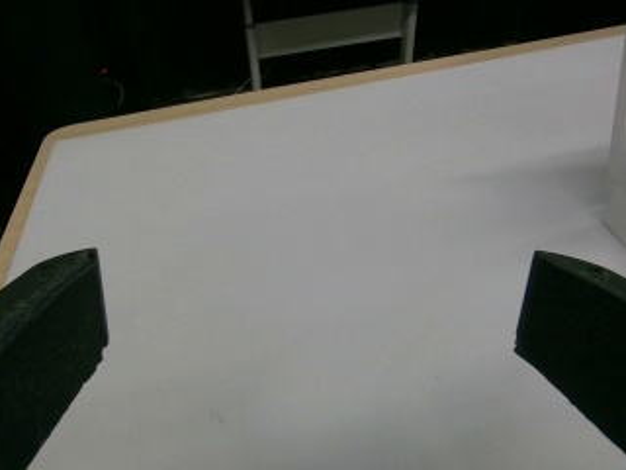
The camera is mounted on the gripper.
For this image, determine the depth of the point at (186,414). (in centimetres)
Roughly 15.3 centimetres.

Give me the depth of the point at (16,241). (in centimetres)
Roughly 24.2 centimetres.

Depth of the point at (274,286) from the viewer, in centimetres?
Roughly 20.2 centimetres.

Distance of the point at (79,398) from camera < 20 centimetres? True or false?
True.

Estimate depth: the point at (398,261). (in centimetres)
Roughly 21.0 centimetres.

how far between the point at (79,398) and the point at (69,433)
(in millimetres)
Roughly 14 millimetres.

